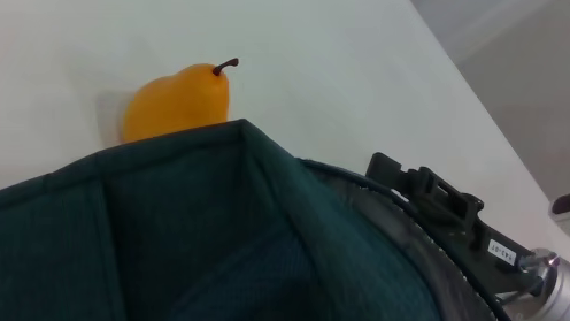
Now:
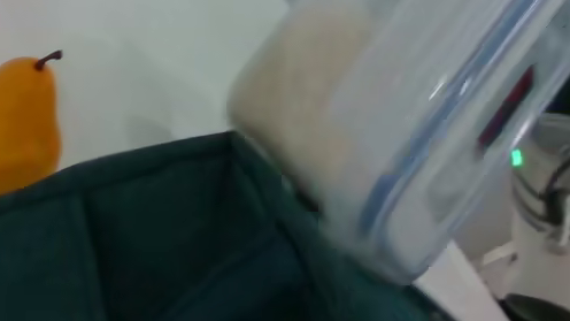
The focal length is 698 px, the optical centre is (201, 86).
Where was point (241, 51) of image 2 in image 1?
[383, 71]
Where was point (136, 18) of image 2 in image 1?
[285, 36]
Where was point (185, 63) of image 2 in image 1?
[329, 80]
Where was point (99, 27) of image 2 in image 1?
[253, 42]
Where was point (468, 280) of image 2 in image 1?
out of view
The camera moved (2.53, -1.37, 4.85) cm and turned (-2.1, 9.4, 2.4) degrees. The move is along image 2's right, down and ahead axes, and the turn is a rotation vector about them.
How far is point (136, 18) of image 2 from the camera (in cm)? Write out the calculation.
In image 1: (285, 36)
Lens distortion: small
With the camera's turn undone = (285, 36) rotated by (2.1, -9.4, -2.4) degrees = (167, 9)
Shift in x = 167 - 136 = 31 px
Pixels from centre = 167 - 201 = -34 px
Depth = (focal length * move right - pixels from centre * move ahead) / shift = (698 * 2.53 - (-34) * 4.85) / 31 = (1765.94 - (-164.9)) / 31 = 1930.84 / 31 = 62.3 cm
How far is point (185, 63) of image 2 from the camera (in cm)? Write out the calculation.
In image 1: (329, 80)
Lens distortion: small
With the camera's turn undone = (329, 80) rotated by (2.1, -9.4, -2.4) degrees = (212, 52)
Shift in x = 212 - 185 = 27 px
Pixels from centre = 212 - 201 = 11 px
Depth = (focal length * move right - pixels from centre * move ahead) / shift = (698 * 2.53 - 11 * 4.85) / 27 = (1765.94 - 53.35) / 27 = 1712.59 / 27 = 63.4 cm
